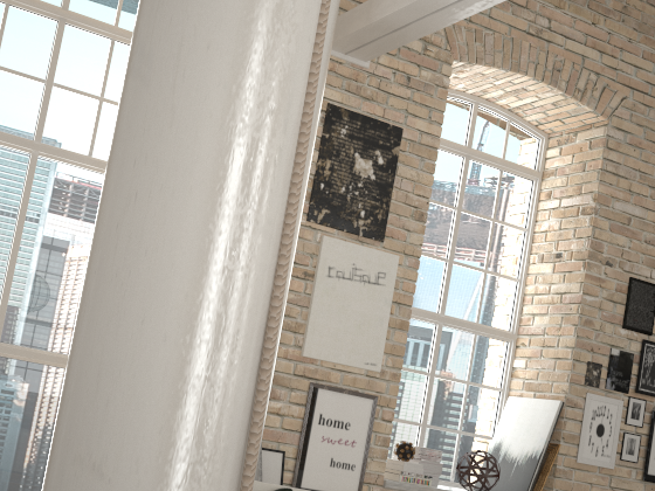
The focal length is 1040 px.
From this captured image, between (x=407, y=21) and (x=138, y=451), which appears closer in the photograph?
(x=138, y=451)

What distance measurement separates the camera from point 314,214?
21.8 ft

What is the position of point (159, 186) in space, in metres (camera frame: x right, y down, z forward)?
(-0.18, -0.06, 1.14)

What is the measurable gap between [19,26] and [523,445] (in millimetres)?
4531

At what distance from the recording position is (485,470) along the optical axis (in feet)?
23.6

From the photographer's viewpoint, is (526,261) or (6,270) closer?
(6,270)

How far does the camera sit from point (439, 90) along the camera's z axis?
7206 millimetres

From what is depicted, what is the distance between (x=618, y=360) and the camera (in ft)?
25.7

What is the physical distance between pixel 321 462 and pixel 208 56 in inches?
221

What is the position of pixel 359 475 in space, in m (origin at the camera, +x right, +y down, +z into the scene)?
(0.21, 1.49, 6.68)

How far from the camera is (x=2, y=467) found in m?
6.25

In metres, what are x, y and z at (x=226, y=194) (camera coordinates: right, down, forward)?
(-0.11, -0.06, 1.14)

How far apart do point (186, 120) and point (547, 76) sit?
684 cm

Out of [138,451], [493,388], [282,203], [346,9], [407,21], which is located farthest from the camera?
[493,388]

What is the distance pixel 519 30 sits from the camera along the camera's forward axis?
760cm

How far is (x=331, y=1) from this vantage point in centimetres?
125

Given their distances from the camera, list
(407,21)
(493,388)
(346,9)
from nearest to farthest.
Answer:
(407,21)
(346,9)
(493,388)

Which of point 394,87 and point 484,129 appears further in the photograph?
point 484,129

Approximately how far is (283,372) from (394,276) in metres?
1.01

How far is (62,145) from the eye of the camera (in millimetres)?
6596

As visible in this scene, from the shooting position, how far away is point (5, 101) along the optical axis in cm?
644

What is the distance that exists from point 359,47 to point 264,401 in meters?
5.75

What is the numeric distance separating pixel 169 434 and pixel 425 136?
616cm
